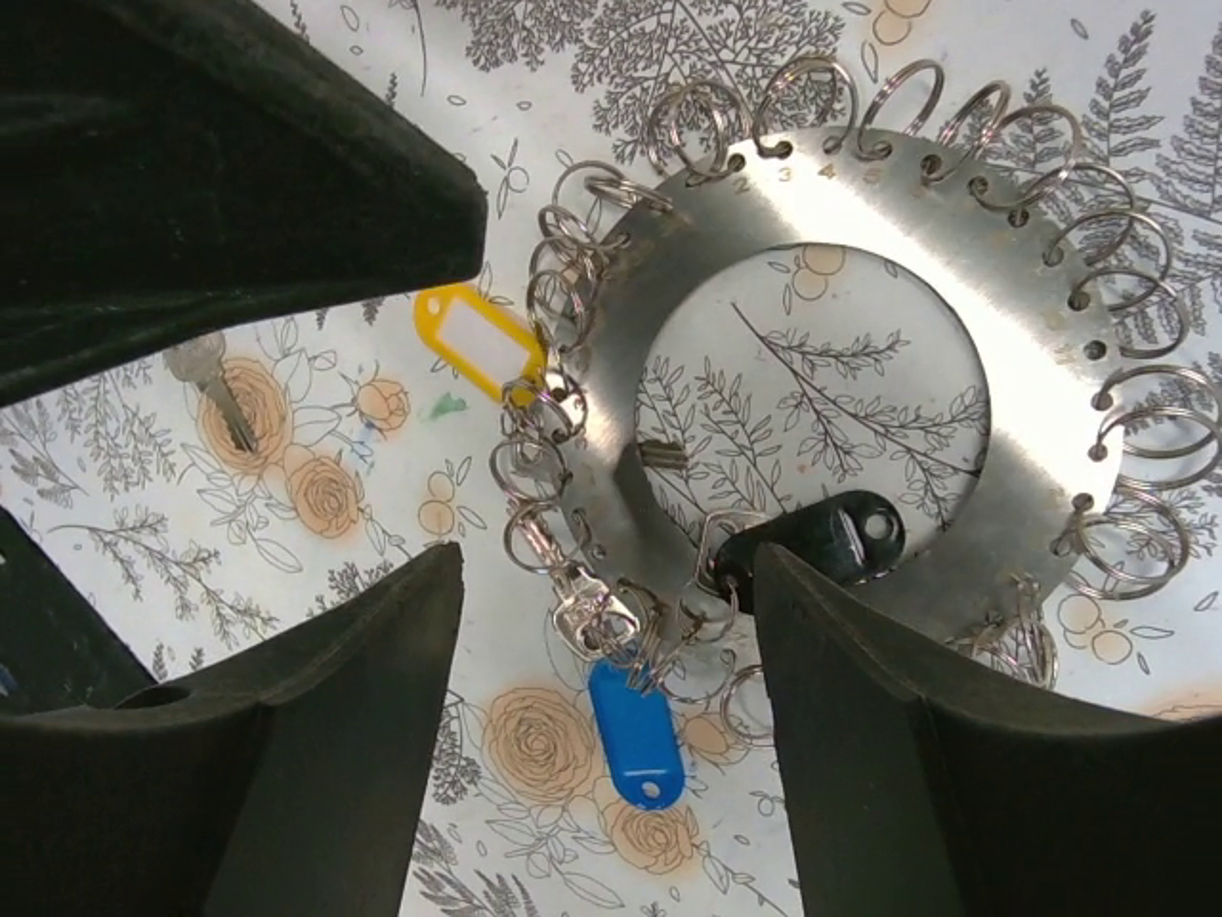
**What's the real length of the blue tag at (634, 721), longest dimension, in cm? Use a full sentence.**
The maximum extent of the blue tag at (634, 721) is roughly 4.4 centimeters.

